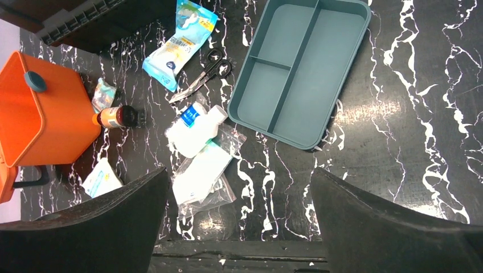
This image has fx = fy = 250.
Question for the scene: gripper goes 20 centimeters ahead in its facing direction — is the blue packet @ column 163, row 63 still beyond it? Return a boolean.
True
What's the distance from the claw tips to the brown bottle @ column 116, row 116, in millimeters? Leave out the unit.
431
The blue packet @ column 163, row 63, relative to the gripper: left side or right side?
left
